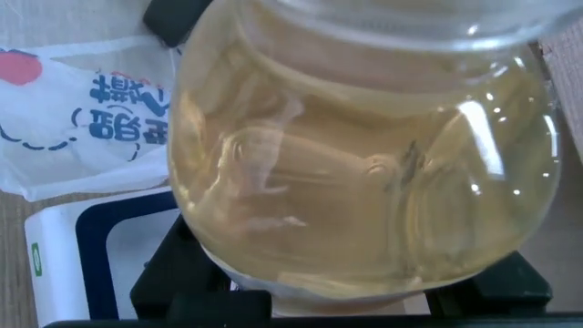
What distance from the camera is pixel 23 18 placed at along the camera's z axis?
0.658 feet

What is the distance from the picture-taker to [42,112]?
189 mm

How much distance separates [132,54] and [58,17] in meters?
0.051

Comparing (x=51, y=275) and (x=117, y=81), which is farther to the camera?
(x=117, y=81)

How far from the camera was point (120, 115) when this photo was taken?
220 mm

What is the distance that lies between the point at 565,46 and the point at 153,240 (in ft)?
0.868

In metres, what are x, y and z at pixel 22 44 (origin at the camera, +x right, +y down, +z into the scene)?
(-0.179, -0.079, 0.196)

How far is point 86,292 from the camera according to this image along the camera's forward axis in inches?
5.51

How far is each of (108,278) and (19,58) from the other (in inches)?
6.22

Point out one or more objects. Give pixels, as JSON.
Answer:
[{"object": "glass jar", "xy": [364, 164]}]

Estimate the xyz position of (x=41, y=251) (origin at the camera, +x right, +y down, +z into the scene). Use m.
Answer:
(-0.126, 0.045, 0.149)

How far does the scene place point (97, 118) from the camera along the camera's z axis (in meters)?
0.209

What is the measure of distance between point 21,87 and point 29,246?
0.331ft

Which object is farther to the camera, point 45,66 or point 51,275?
point 45,66

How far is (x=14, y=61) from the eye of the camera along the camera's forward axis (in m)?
0.189

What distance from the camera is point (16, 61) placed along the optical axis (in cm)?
18.9

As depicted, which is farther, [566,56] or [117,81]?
[117,81]

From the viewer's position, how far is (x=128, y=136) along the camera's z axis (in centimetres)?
21.9
